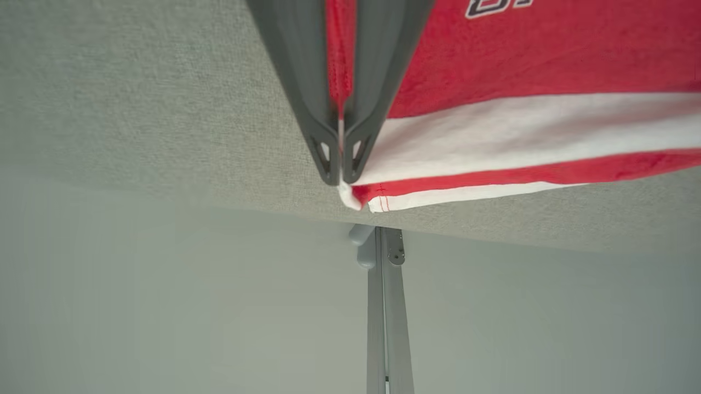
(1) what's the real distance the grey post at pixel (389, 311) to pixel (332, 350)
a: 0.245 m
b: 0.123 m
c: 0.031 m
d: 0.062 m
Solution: b
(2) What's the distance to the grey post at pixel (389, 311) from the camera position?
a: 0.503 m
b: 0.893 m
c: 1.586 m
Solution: a
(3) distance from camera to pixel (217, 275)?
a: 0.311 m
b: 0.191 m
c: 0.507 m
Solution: c
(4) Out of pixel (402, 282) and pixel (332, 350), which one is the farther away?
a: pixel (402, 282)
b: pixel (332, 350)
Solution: a
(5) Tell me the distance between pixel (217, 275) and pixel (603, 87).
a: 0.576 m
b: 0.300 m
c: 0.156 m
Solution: a
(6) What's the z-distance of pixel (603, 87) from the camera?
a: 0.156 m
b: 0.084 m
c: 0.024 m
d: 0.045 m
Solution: a
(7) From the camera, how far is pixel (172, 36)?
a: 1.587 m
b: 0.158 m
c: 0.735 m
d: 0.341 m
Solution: b
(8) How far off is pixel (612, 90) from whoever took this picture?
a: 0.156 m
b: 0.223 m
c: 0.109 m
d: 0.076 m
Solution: a
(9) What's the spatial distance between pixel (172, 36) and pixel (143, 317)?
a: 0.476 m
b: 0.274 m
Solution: a
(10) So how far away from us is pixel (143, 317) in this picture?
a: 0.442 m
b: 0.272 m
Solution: a
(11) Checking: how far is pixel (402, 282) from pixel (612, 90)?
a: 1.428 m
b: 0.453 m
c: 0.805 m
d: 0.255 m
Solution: b
